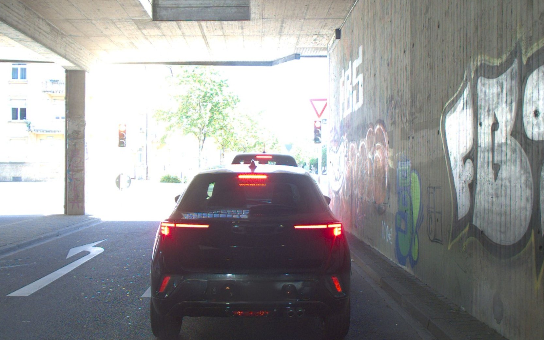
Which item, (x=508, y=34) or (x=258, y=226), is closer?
(x=258, y=226)

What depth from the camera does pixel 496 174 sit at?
4.94m

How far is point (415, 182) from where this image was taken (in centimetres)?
730

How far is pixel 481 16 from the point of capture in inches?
205

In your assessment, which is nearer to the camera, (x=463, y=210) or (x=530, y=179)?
(x=530, y=179)

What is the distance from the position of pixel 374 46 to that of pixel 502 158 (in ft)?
18.2

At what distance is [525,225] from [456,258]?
5.05 ft

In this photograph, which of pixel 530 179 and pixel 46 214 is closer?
pixel 530 179

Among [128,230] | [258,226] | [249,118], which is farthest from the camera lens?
[249,118]

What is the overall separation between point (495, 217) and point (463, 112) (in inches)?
49.8

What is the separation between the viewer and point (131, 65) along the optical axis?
57.4 feet

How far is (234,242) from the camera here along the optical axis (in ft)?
14.1

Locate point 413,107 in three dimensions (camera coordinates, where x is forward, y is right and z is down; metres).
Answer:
(7.43, 1.99, -0.83)

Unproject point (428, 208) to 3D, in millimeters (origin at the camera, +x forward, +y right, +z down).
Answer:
(6803, 2013, 467)

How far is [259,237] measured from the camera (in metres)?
4.35

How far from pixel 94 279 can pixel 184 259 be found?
340cm

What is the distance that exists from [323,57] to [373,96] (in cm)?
722

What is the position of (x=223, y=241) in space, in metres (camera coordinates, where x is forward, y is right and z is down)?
(4.36, -0.40, 0.56)

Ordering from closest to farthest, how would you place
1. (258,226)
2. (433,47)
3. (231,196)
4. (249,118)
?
1. (258,226)
2. (231,196)
3. (433,47)
4. (249,118)

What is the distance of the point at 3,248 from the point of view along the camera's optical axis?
30.4ft

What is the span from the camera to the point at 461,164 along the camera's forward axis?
226 inches

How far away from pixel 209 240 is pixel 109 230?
902 centimetres

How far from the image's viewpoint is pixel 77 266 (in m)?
8.15
